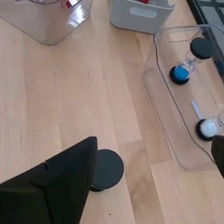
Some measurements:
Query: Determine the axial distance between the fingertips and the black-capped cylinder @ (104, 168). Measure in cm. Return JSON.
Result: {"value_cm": 11}
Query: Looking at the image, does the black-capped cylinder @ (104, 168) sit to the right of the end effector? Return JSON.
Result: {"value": false}
